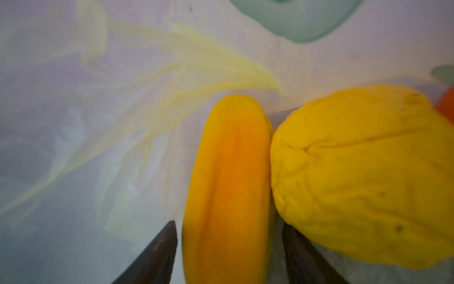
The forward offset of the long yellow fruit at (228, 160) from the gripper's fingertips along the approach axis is 0.7 in.
